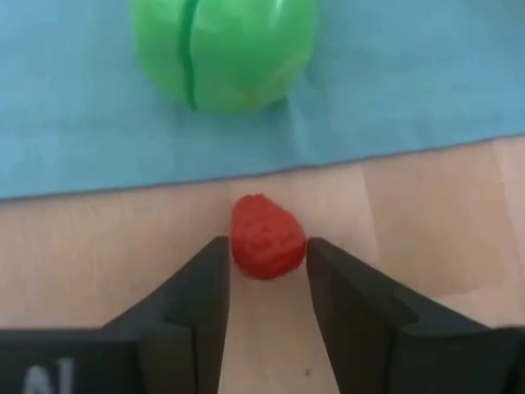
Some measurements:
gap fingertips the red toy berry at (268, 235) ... 0.7 centimeters
